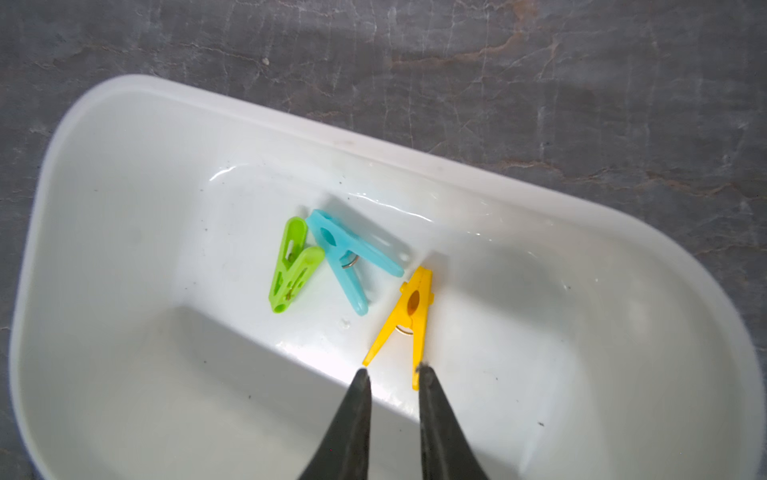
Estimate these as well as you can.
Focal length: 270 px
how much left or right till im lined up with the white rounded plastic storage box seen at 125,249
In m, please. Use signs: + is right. -0.135
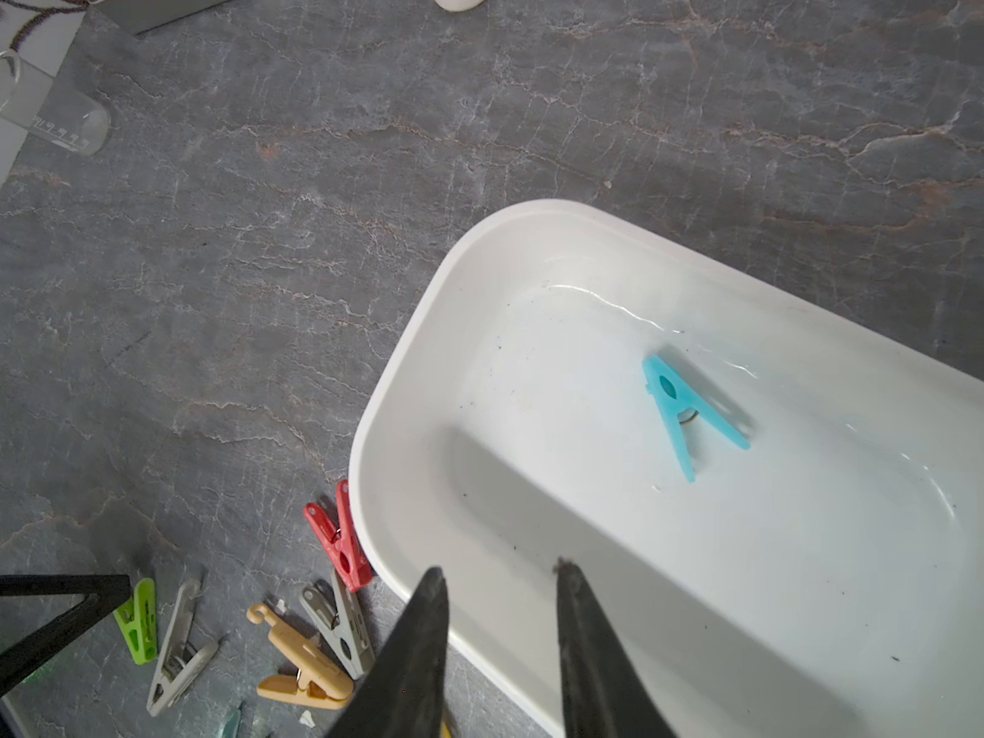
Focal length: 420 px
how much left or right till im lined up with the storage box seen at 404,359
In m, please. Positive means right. -0.038
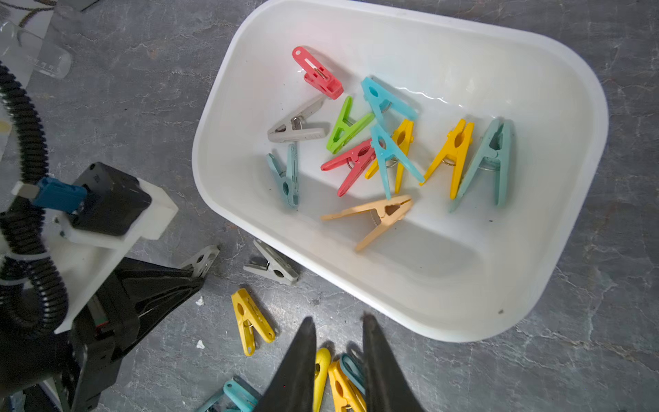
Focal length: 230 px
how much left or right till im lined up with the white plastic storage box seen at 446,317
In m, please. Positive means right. 0.065
